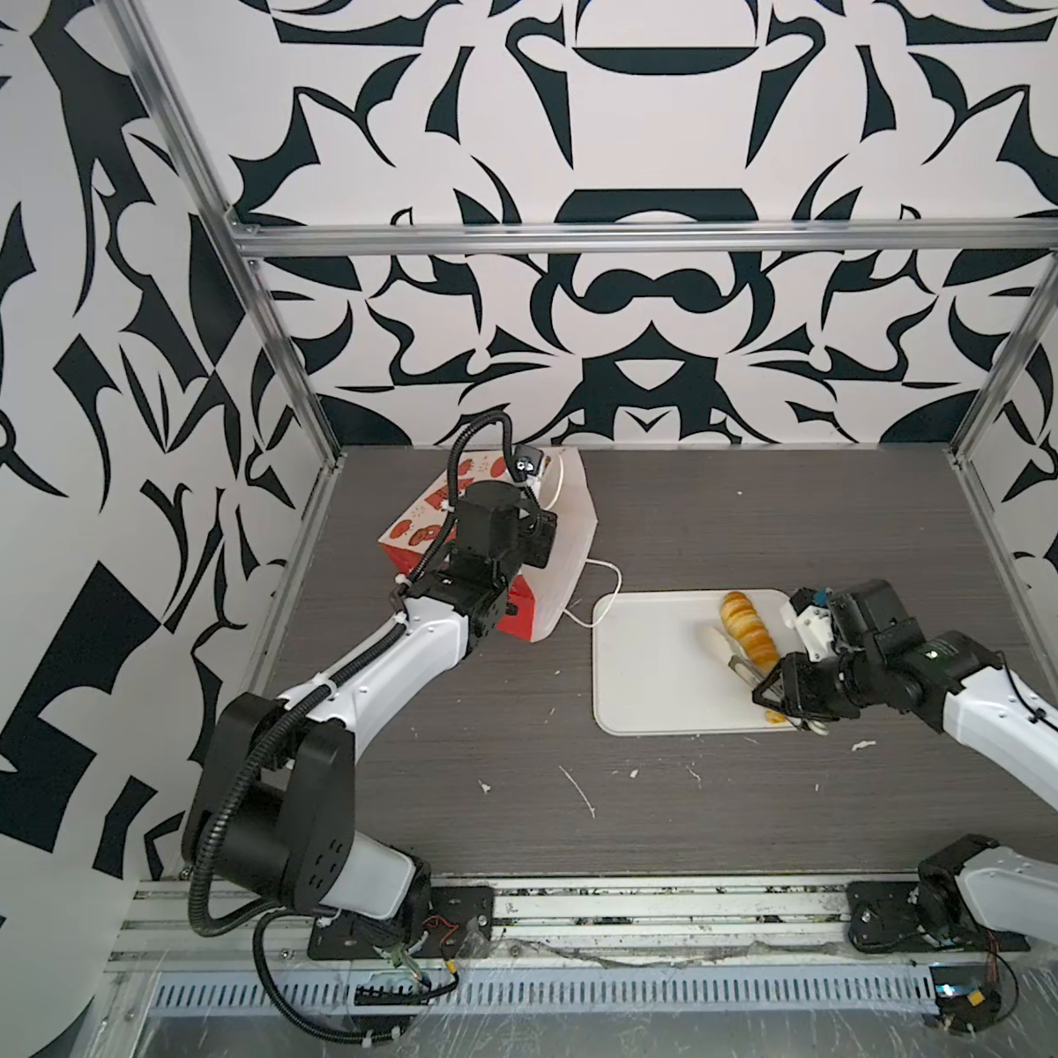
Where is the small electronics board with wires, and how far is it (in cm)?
(968, 995), 71.3 cm
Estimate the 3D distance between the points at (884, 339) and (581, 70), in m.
0.627
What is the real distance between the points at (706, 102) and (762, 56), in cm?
7.9
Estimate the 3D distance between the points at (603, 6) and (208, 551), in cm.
85.7
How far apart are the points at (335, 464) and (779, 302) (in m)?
0.839
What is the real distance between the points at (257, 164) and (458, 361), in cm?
37.9
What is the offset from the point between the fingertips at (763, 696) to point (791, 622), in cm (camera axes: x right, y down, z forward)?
2.7, -9.5, -2.8
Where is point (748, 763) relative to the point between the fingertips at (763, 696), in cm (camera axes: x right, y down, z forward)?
-0.7, 10.4, 5.9
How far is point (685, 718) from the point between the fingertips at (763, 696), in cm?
13.0
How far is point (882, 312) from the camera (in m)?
1.072
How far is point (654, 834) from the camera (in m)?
0.815
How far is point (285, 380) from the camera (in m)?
1.115
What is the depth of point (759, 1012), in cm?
69.8
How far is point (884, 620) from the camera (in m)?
0.648
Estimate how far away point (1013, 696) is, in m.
0.543
